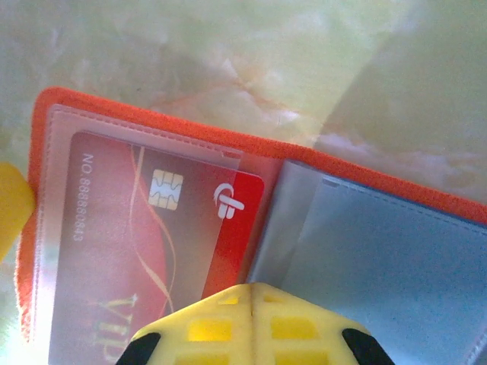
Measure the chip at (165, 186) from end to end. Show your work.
Real size ≈ 1.2 cm
Opposite edges: (161, 208), (169, 171)
Size in the image = √((169 − 161)² + (208 − 171)²) = 38 px
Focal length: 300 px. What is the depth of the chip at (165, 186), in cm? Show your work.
Depth = focal length × real size / size in the image = 300 × 1.2 / 38 = 9.5 cm
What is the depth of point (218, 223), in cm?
8.9
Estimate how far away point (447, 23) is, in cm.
7.3
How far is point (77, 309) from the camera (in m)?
0.102
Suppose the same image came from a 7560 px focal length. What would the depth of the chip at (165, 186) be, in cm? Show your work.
Depth = focal length × real size / size in the image = 7560 × 1.2 / 38 = 238.7 cm
